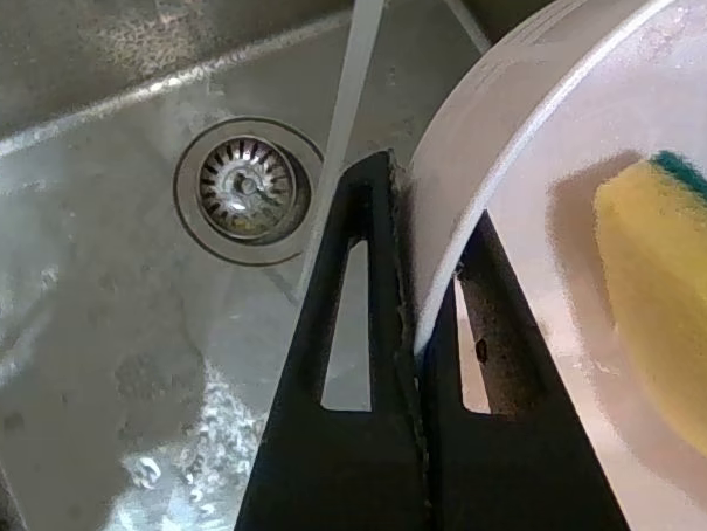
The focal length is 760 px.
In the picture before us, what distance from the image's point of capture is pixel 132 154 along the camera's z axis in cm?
54.4

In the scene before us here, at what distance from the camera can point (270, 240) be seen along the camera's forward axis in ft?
1.804

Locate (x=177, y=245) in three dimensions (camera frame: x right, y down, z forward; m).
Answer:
(-0.125, -0.015, 0.534)

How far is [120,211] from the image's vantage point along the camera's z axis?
53.2cm

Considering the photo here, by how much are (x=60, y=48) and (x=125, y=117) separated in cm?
8.9

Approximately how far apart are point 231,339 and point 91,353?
0.093 m

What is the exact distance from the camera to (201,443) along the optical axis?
1.636 ft

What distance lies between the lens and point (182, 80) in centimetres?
56.7

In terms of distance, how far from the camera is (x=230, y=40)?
1.850 feet

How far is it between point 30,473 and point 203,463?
107mm

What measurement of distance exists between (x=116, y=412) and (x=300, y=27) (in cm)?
32.3

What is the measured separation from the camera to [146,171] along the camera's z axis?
21.39 inches

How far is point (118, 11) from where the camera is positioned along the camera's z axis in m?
0.466

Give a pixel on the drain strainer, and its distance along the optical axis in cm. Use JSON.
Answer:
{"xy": [248, 188], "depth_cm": 55.9}

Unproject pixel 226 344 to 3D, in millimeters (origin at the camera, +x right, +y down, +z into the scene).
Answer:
(-88, 53, 521)
